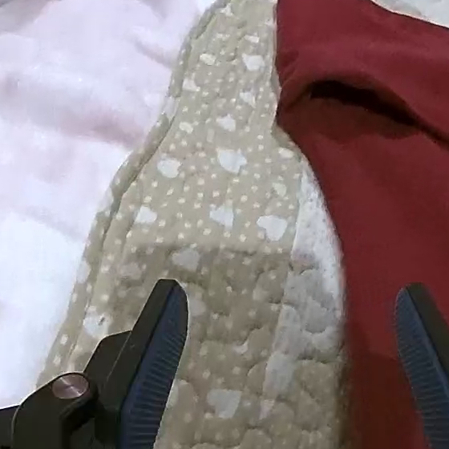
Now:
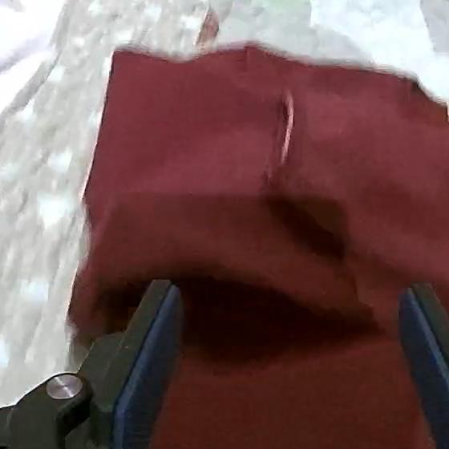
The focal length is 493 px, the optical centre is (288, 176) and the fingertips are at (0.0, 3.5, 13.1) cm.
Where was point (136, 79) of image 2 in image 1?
[301, 0]
